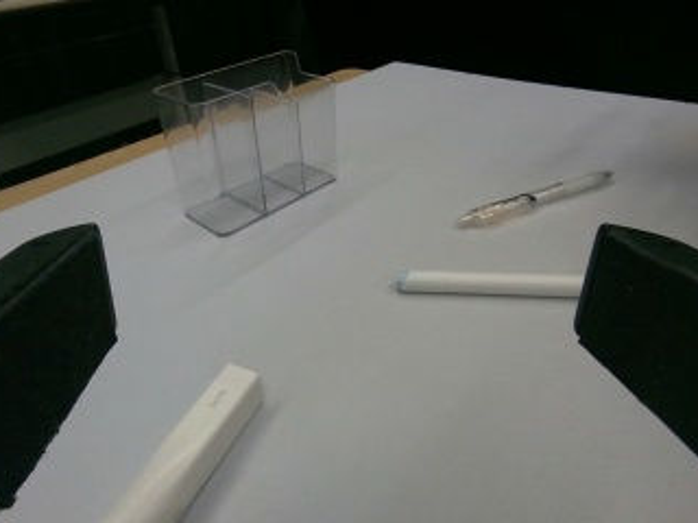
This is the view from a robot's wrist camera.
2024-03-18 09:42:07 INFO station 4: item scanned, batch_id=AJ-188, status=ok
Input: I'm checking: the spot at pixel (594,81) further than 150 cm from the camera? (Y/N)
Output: N
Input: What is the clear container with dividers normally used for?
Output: It is normally used to hold and sort small items such as pens.
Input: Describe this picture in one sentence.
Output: A gripper's two dark fingers frame a white-covered table holding a clear divided organizer, a pen and two white stick-like items.
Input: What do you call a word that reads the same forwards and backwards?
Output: A palindrome
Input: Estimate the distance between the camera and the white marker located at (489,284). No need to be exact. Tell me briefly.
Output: Somewhere near 29 cm.
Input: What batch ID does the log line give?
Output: AJ-188
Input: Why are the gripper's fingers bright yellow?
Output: They aren't yellow; the gripper's fingers are very dark, close to black.
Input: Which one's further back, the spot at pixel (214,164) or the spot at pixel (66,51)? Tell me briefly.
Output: Probably the spot at pixel (66,51).
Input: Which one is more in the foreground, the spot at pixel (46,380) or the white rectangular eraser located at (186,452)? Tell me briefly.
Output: The spot at pixel (46,380) is nearer.
